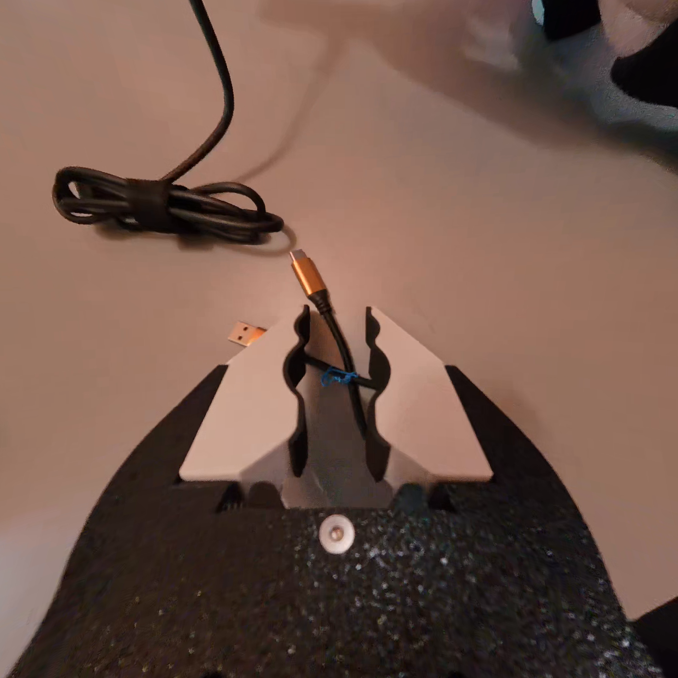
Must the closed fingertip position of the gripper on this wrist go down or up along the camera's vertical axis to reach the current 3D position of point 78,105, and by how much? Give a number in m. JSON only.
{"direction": "up", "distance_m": 0.140}

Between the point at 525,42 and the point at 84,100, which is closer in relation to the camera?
the point at 525,42

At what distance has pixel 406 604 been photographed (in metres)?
0.042

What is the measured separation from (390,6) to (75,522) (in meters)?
0.353

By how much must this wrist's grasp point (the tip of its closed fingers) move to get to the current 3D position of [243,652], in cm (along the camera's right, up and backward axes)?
(-1.3, -5.7, 11.4)

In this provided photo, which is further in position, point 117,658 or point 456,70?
point 456,70

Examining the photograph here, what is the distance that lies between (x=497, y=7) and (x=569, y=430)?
22.8 centimetres

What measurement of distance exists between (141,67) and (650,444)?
357mm

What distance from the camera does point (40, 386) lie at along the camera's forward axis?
17.8cm

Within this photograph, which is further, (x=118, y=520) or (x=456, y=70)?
(x=456, y=70)

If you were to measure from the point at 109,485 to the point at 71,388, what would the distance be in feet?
0.531

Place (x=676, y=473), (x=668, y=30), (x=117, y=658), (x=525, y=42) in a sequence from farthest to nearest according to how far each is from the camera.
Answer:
(x=525, y=42) → (x=676, y=473) → (x=668, y=30) → (x=117, y=658)

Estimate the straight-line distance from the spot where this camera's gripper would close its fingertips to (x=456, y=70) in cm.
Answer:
14.9

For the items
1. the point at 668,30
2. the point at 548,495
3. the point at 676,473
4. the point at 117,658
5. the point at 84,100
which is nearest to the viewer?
the point at 117,658

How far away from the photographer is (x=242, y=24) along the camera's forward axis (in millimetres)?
176

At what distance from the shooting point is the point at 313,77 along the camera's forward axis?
16.8cm

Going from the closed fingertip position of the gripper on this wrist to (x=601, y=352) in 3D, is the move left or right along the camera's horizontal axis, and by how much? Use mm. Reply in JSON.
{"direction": "right", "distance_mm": 128}

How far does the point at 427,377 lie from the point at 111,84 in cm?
26.8

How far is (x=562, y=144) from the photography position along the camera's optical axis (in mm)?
147

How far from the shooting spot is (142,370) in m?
0.170

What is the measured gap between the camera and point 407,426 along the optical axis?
2.94 inches

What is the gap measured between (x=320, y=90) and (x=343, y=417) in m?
0.189

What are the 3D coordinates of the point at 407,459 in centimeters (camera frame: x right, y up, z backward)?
(1.6, -2.8, -6.7)

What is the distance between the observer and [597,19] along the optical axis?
0.458 ft

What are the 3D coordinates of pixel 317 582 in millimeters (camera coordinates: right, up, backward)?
(-3, -38, -45)

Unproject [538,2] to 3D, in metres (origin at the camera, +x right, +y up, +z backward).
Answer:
(0.105, 0.177, -0.150)

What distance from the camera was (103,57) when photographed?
0.188m
